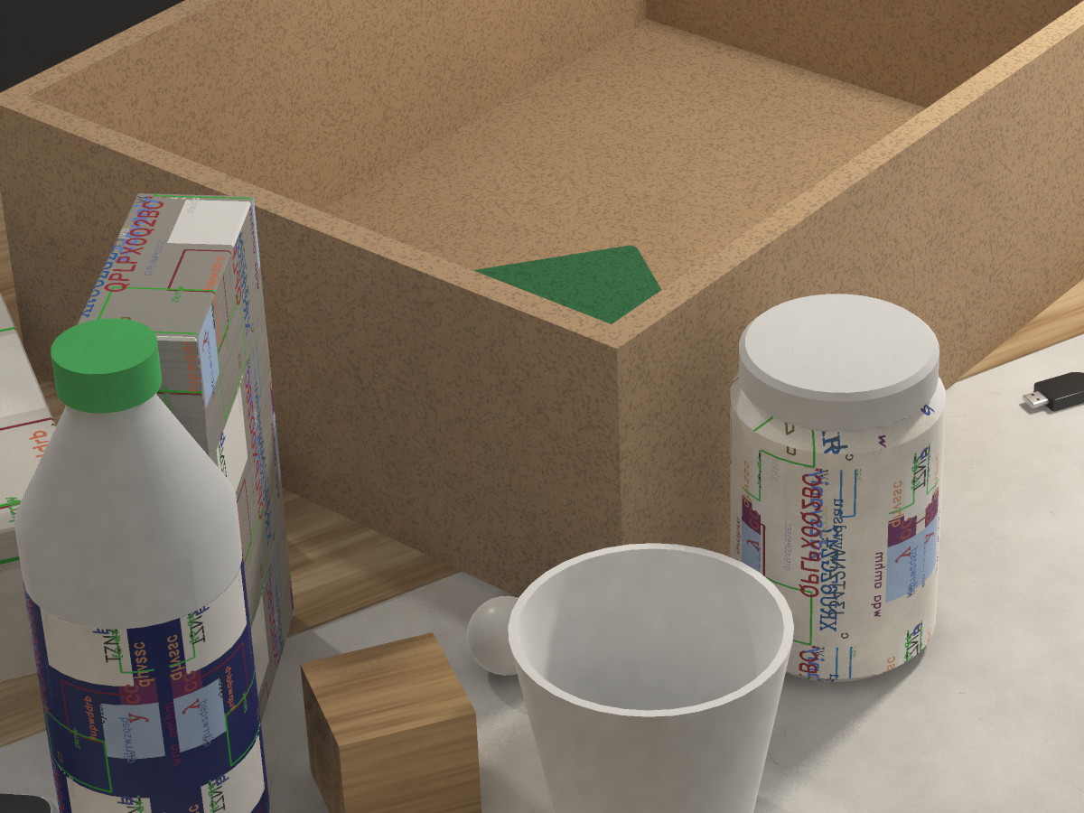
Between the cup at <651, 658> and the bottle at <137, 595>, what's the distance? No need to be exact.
19 cm
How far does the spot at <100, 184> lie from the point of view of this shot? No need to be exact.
111 cm.
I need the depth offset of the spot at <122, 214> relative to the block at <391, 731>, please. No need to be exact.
18 cm, approximately.
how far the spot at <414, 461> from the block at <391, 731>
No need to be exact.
Around 15 cm.
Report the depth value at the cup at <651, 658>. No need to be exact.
It's roughly 96 cm from the lens.
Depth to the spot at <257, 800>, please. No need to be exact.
Depth: 93 cm.
